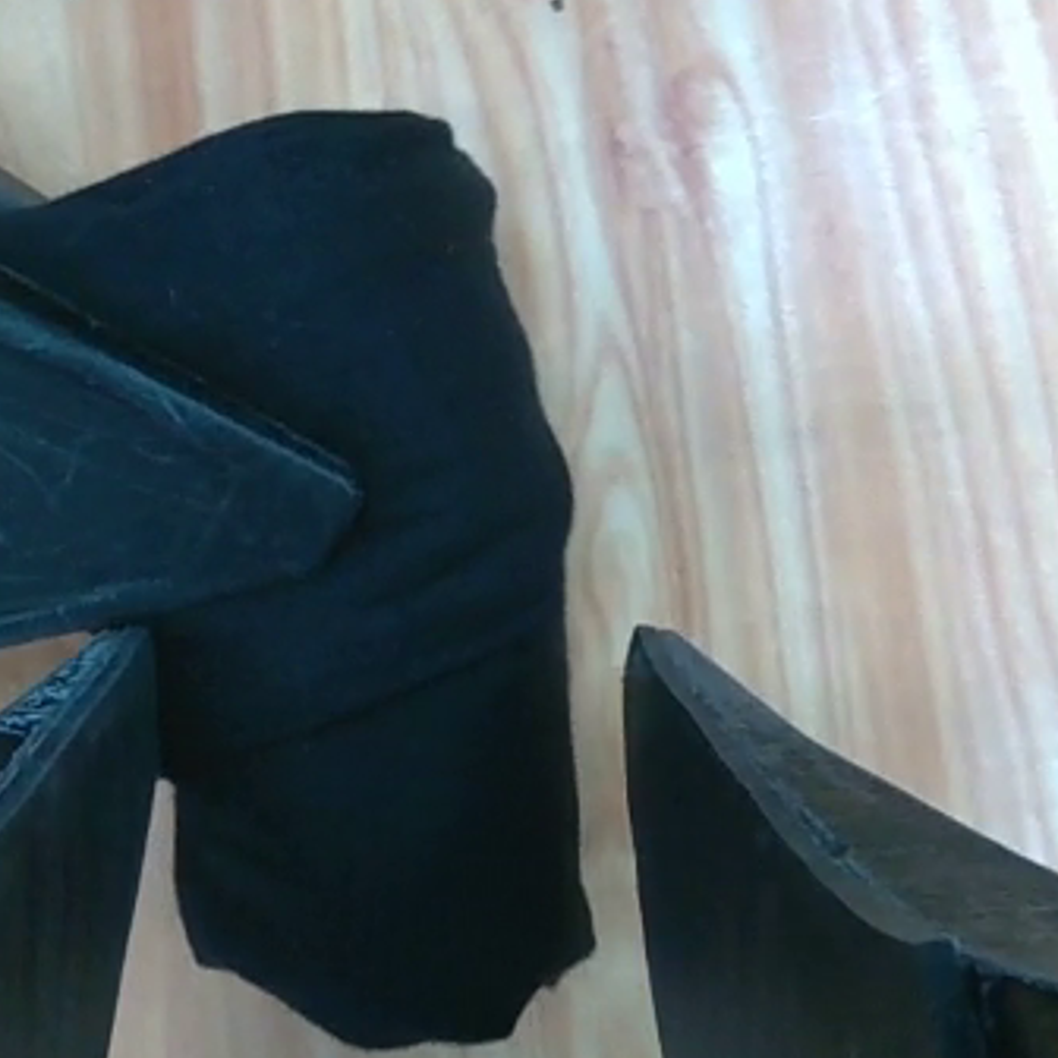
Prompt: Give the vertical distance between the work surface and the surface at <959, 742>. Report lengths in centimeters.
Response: It's 0.0 cm up.

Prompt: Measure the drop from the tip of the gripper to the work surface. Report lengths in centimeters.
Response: The tips are 2.6 cm up.

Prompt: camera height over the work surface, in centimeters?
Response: It's 16.8 cm up.

